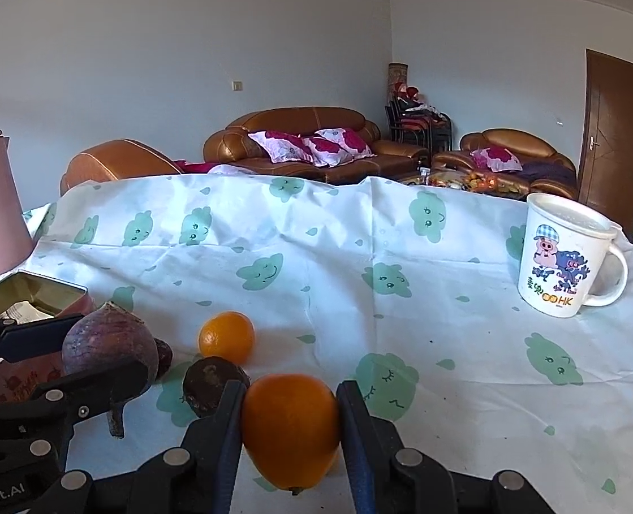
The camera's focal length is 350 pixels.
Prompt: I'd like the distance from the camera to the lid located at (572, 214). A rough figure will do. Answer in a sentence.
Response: The depth of the lid located at (572, 214) is 27 cm.

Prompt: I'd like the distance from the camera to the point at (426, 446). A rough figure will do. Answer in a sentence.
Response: The depth of the point at (426, 446) is 16 cm.

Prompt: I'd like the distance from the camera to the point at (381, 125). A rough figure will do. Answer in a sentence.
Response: The depth of the point at (381, 125) is 432 cm.

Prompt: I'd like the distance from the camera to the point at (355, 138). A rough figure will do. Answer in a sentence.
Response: The depth of the point at (355, 138) is 316 cm.

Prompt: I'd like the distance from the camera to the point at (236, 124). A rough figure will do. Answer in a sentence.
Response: The depth of the point at (236, 124) is 273 cm.

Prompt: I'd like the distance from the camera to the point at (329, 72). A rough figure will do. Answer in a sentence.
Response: The depth of the point at (329, 72) is 346 cm.

